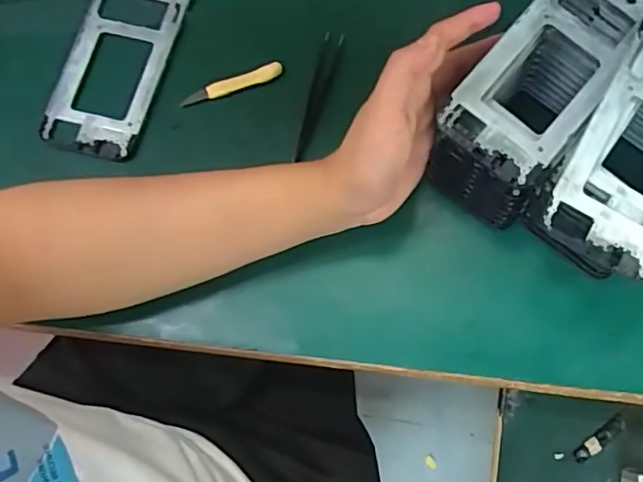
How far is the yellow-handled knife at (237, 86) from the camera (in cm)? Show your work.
Edge pixels: (180, 103), (282, 67)
Physical size across the line of sight ≈ 8.2 cm
Size in pixels = √((282 − 180)² + (103 − 67)²) = 108 px
Focal length ≈ 570 px
Depth = focal length × physical size ÷ size in pixels = 570 × 8.2 ÷ 108 = 43.3 cm
